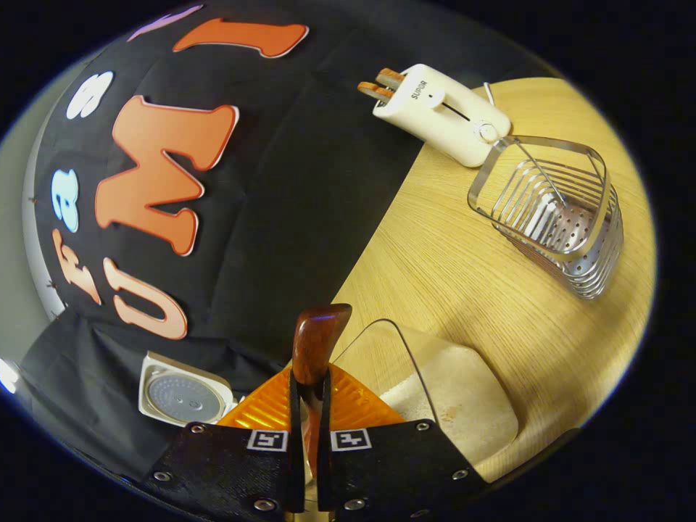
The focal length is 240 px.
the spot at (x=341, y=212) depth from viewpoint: 19.5 inches
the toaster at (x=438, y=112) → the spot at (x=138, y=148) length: 21.7 inches
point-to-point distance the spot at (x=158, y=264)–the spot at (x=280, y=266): 12.5 inches
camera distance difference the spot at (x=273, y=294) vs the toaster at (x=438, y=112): 13.4 inches
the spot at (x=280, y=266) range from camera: 20.7 inches
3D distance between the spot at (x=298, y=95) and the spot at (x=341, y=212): 11.8 inches
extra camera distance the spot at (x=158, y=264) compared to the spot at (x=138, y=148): 5.9 inches
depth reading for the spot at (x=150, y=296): 18.0 inches
